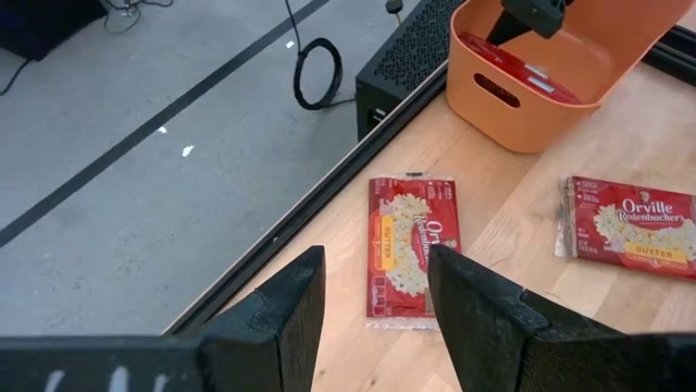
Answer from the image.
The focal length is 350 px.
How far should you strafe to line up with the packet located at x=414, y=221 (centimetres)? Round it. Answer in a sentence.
The side-to-side move that centers the gripper on the packet located at x=414, y=221 is 6 centimetres to the right.
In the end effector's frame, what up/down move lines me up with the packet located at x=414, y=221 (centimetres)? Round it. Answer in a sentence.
The up/down offset of the packet located at x=414, y=221 from the tool axis, in the tool frame, is 10 centimetres down.
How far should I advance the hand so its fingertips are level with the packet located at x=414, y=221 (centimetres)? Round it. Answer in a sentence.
The gripper's remaining advance to be level with the packet located at x=414, y=221 is 27 centimetres.
